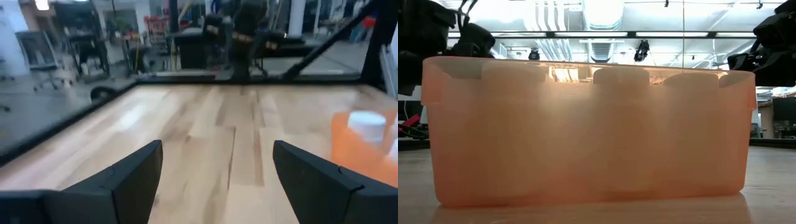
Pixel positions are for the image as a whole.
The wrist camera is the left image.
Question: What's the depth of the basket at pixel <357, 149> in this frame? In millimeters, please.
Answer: 246 mm.

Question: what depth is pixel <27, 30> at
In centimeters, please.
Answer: 294.6 cm.

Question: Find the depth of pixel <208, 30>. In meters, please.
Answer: 0.484 m.

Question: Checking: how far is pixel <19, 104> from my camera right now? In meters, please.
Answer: 2.788 m.

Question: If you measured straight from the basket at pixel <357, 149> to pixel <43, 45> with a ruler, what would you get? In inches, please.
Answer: 155.3 in.

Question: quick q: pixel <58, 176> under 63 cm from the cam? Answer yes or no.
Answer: Yes.

